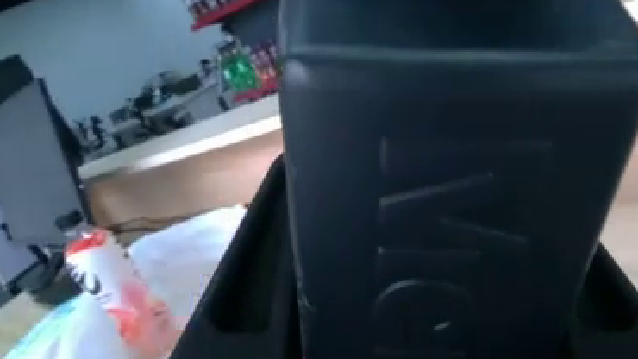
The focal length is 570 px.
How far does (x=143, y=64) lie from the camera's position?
5.389 meters

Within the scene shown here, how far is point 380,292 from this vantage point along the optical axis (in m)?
0.067

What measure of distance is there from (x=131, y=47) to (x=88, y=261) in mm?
5065

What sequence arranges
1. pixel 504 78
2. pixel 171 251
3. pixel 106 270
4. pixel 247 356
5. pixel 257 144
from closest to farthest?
pixel 504 78, pixel 247 356, pixel 106 270, pixel 171 251, pixel 257 144

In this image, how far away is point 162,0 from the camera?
5254 mm

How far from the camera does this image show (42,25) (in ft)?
17.357

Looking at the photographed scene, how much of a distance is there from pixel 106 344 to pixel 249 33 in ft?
7.656

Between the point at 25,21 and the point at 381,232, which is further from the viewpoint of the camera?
the point at 25,21

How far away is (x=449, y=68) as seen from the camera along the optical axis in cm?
5.0

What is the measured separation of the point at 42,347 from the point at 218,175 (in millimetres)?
450

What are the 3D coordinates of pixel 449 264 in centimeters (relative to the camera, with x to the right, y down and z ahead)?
(1.5, 1.0, 6.4)

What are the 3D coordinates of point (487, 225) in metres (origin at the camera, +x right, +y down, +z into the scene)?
(0.018, 0.005, 0.060)

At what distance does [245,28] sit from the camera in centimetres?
285.2

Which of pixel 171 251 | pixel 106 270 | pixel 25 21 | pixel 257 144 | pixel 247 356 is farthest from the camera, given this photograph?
pixel 25 21

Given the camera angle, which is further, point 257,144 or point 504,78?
point 257,144

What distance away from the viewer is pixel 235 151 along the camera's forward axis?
1053 millimetres

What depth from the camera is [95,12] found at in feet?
17.447

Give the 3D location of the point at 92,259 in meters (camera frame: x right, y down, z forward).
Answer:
(-0.267, 0.096, 0.692)

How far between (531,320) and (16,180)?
1.318 m

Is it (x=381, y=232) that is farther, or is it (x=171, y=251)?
(x=171, y=251)

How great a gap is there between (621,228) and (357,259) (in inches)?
19.75

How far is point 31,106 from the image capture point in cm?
102.8

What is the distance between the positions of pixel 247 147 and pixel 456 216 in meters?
0.977
